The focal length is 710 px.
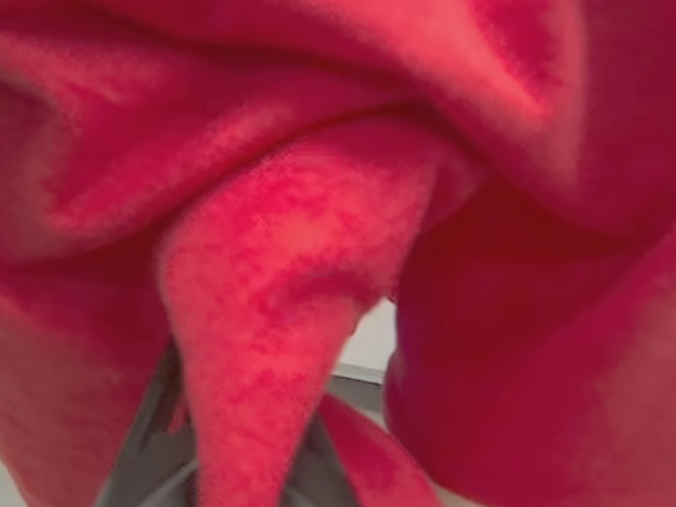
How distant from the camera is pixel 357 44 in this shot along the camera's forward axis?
8.1 cm

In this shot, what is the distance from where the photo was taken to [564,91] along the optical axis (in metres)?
0.089

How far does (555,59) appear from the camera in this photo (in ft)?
0.291

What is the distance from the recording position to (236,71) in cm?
8.6
